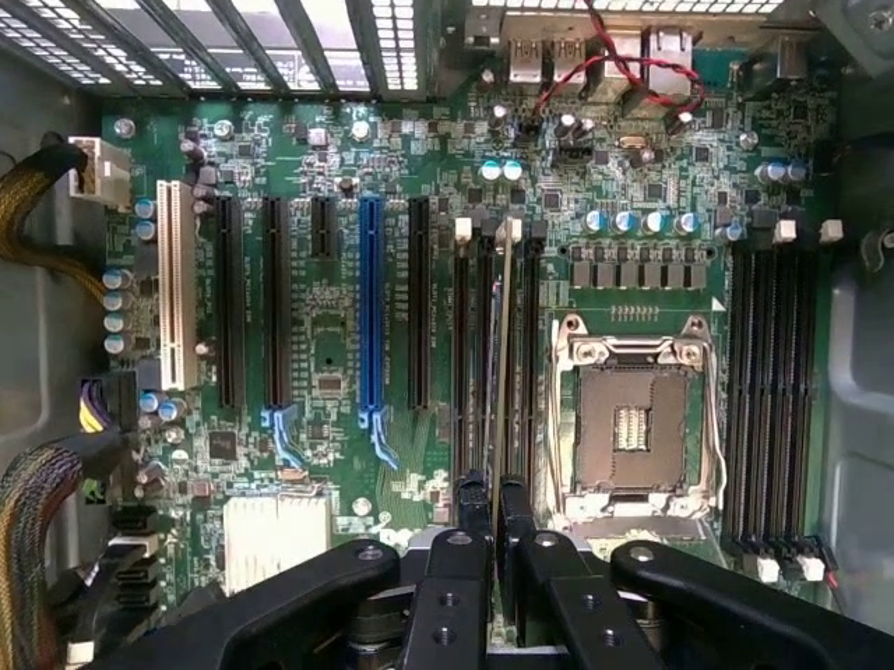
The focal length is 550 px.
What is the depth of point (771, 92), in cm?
23.3
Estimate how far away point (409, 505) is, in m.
0.246
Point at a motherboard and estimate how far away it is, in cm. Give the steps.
Pixel: (370, 300)
Edge pixels: (108, 351), (826, 298)
Size in pixels = √((826 − 108)² + (351 − 298)²) = 720 px
Actual size ≈ 31.4 cm
Depth = focal length × actual size ÷ size in pixels = 550 × 31.4 ÷ 720 = 24.0 cm
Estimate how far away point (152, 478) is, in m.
0.234
